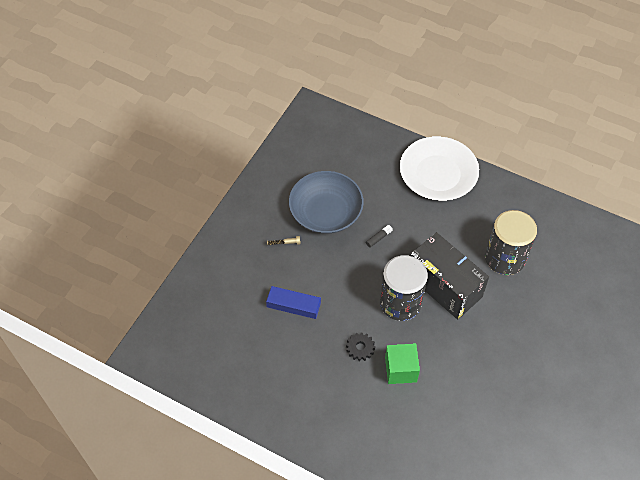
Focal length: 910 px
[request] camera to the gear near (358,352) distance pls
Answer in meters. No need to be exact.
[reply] I'd say 1.6 meters.
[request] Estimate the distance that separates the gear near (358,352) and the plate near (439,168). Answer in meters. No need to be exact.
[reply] Approximately 0.4 meters.
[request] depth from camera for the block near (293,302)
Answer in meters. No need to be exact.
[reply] The camera is 1.6 meters from the block near (293,302).
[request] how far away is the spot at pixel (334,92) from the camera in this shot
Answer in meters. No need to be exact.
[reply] The depth is 3.1 meters.
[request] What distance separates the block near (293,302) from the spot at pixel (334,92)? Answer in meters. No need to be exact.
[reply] That's roughly 1.6 meters.
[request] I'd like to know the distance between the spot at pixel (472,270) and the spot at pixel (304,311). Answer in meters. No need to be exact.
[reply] I'd say 0.3 meters.
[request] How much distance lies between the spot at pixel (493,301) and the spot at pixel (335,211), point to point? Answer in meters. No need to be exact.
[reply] ~0.3 meters
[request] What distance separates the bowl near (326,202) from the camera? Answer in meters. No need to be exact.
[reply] Around 1.7 meters.
